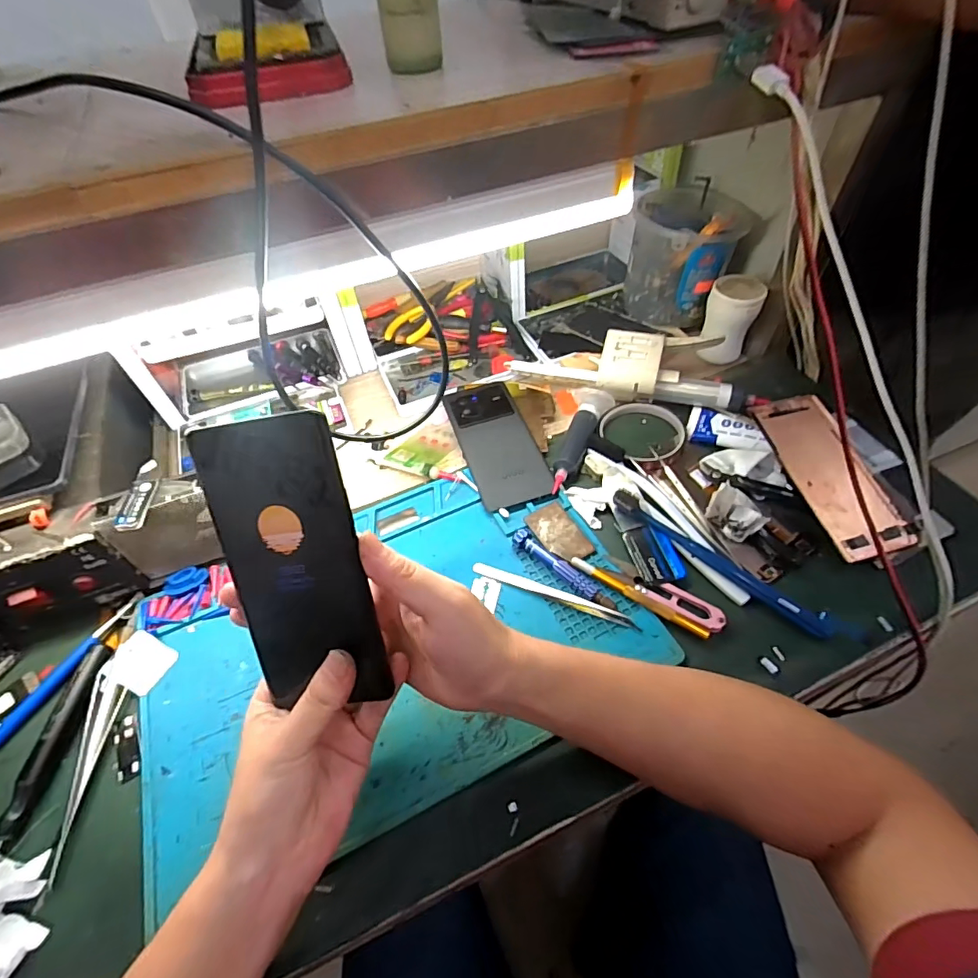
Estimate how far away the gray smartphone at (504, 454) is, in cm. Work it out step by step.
Edges: (473, 386), (523, 505)
Physical span parallel to the image plane ≈ 13.2 cm
Apparent span = sqrt((523 - 473)^2 + (505 - 386)^2) = 129 px
Focal length ≈ 500 px
Depth = focal length * physical span / apparent span = 500 * 13.2 / 129 = 51.2 cm
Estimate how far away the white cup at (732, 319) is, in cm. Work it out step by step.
Edges: (747, 275), (707, 363)
Physical span parallel to the image plane ≈ 10.9 cm
Apparent span = sqrt((747 - 707)^2 + (363 - 275)^2) = 97 px
Depth = focal length * physical span / apparent span = 500 * 10.9 / 97 = 56.2 cm
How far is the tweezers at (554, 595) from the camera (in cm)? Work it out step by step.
Edges: (472, 566), (633, 623)
Physical span parallel to the image plane ≈ 14.0 cm
Apparent span = sqrt((633 - 472)^2 + (623 - 566)^2) = 171 px
Depth = focal length * physical span / apparent span = 500 * 14.0 / 171 = 40.9 cm
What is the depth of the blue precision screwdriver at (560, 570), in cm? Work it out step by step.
Edges: (514, 532), (614, 610)
Physical span parallel to the image plane ≈ 10.5 cm
Apparent span = sqrt((614 - 514)^2 + (610 - 532)^2) = 127 px
Depth = focal length * physical span / apparent span = 500 * 10.5 / 127 = 41.3 cm
